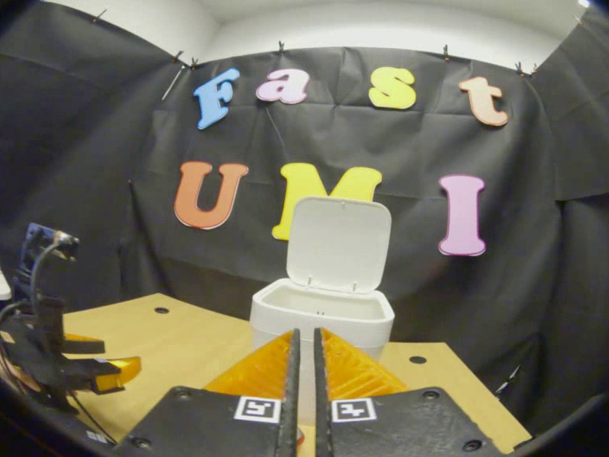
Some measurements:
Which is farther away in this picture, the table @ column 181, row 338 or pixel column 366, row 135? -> pixel column 366, row 135
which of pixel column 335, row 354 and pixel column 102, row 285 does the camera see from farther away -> pixel column 102, row 285
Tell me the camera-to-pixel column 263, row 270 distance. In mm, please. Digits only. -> 869
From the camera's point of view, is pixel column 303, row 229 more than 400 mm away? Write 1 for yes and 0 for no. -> 1
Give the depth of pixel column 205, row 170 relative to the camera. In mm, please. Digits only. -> 948
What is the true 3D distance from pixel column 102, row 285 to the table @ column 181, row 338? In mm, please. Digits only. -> 532
